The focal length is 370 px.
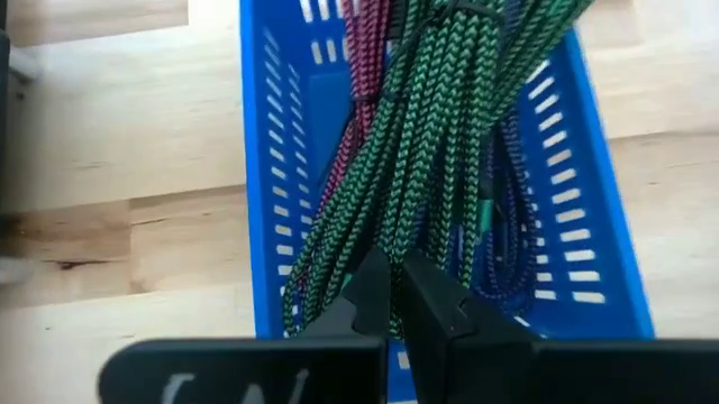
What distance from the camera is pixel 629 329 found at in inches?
4.32

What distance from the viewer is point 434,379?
0.070 meters

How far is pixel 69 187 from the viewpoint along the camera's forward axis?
0.182 m

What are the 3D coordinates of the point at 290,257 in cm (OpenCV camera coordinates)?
(-2.7, 1.9, 13.4)

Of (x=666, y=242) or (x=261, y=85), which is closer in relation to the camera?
(x=261, y=85)

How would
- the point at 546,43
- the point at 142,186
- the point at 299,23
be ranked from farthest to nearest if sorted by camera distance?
the point at 142,186 > the point at 299,23 > the point at 546,43

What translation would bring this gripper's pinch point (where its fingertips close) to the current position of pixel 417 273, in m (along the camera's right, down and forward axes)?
(0.003, -0.003, -0.022)

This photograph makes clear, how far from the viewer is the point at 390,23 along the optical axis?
0.378 feet

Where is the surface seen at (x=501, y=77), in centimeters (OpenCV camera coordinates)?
(4.3, -3.9, 11.1)

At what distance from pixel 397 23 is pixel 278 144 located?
6.0 centimetres

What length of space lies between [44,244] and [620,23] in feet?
1.032

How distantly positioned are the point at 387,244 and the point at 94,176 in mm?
164

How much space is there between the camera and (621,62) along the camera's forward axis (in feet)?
0.607

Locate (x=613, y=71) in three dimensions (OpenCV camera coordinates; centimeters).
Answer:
(12.9, -6.9, 18.4)

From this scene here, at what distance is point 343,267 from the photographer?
0.114 metres

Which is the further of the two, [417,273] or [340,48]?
[340,48]

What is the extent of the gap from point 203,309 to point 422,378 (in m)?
0.129

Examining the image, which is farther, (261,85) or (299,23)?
(299,23)

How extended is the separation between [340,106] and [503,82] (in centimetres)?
9.2

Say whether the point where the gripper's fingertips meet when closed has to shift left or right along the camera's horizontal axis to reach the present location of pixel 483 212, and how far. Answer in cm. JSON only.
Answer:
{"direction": "right", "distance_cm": 2.9}

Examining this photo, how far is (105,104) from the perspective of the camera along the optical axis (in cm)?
18.9

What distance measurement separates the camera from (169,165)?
0.183 meters

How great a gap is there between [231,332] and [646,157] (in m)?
0.217

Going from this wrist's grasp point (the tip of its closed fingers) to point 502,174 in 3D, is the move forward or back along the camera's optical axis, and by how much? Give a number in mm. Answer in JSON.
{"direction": "forward", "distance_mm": 21}

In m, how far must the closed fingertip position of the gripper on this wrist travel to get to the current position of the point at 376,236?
0.012

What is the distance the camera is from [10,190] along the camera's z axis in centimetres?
18.3

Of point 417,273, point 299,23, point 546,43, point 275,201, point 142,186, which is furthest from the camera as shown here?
point 142,186
